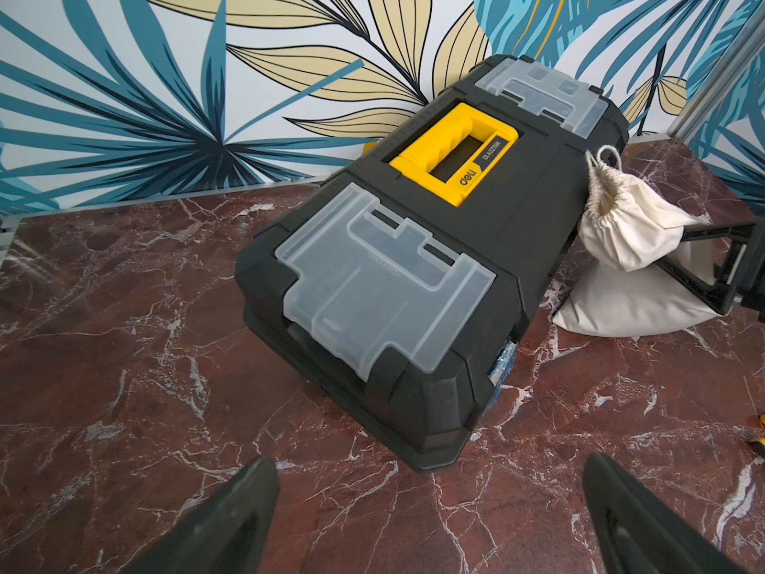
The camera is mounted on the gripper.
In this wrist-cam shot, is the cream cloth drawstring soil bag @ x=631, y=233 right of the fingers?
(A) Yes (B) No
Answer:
A
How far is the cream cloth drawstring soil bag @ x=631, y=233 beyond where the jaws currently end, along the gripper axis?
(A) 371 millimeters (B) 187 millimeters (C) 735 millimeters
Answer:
B
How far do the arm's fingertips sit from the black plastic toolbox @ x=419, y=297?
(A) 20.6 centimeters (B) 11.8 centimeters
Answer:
B
